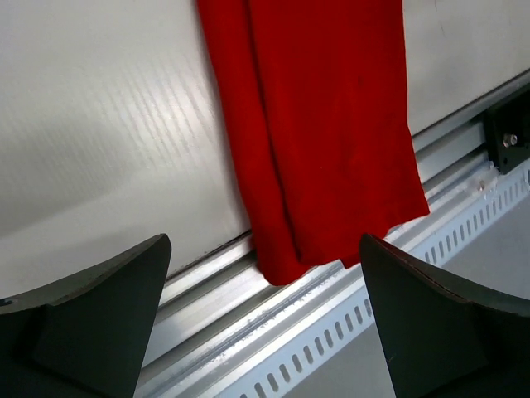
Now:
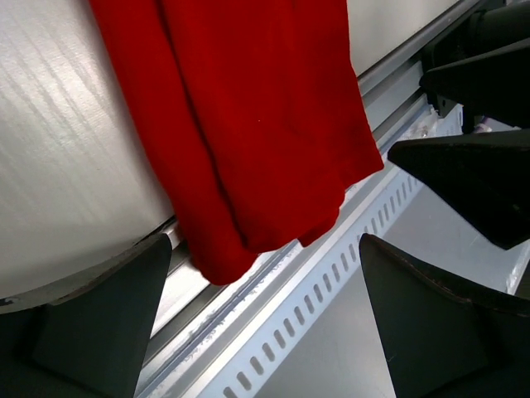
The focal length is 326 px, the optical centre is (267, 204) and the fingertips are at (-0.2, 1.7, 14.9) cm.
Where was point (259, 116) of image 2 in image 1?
[321, 162]
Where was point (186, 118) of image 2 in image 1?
[267, 160]
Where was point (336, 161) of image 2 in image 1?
[383, 204]
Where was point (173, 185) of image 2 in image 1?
[252, 207]
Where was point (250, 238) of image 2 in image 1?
[303, 254]
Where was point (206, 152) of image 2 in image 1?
[278, 186]
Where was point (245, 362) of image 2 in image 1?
[288, 357]
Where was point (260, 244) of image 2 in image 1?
[310, 259]
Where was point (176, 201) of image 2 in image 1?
[253, 219]
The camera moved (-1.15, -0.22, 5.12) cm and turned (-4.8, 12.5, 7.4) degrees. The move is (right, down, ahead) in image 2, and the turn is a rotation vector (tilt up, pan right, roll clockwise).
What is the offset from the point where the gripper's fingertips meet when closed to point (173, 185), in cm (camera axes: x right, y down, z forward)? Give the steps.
Match in image 1: (252, 207)
Lens distortion: small
With the camera's turn undone = (252, 207) rotated by (4.8, -12.5, -7.4) degrees = (178, 186)
Shift in x = 178 - 173 = 5 px, too small to triangulate
Depth: about 14.3 cm
Right of the camera = (x - centre x) * depth / focal length = (173 - 267) * 14.3 / 326 = -4.1 cm
Down from the camera = (y - centre y) * depth / focal length = (185 - 204) * 14.3 / 326 = -0.8 cm
From the fingertips = (right, down, depth) - fingertips = (-4.1, -0.8, 14.3) - (-0.2, 1.7, 14.9) = (-3.9, -2.5, -0.6) cm
Would the fingertips close on that exact spot? no
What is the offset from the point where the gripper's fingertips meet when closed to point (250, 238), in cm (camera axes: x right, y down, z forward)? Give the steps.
Match in image 1: (303, 254)
Lens distortion: small
With the camera's turn undone = (303, 254) rotated by (4.8, -12.5, -7.4) degrees = (236, 226)
Shift in x = 236 - 250 = -14 px
Pixels from centre = 236 - 267 = -31 px
Depth = (focal length * move right - pixels from centre * move ahead) / shift = (326 * (-1.15) - (-31) * 5.12) / (-14) = (-374.9 - (-158.72)) / (-14) = -216.18 / (-14) = 15.4 cm
Right of the camera = (x - centre x) * depth / focal length = (250 - 267) * 15.4 / 326 = -0.8 cm
Down from the camera = (y - centre y) * depth / focal length = (238 - 204) * 15.4 / 326 = 1.6 cm
From the fingertips = (right, down, depth) - fingertips = (-0.8, 1.6, 15.4) - (-0.2, 1.7, 14.9) = (-0.6, -0.1, 0.5) cm
Would the fingertips close on that exact spot? yes
